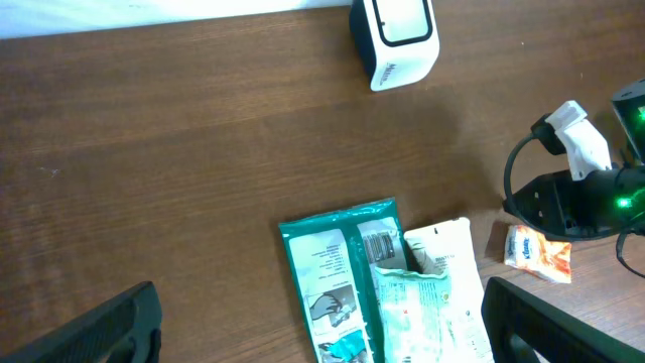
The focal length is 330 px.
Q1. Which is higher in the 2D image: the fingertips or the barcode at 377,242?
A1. In the 2D image, the barcode at 377,242 appears higher than the fingertips.

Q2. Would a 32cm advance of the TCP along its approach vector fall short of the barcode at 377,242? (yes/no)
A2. no

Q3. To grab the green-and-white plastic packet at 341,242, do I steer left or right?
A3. The answer is right.

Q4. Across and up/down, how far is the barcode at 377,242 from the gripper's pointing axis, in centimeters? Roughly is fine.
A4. Shift 6cm right and 15cm down.

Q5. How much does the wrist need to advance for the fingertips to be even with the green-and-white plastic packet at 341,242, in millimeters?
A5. Approximately 226mm.

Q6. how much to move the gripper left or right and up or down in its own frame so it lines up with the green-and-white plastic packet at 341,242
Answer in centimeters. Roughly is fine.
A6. Move the gripper 2cm right and 15cm down.

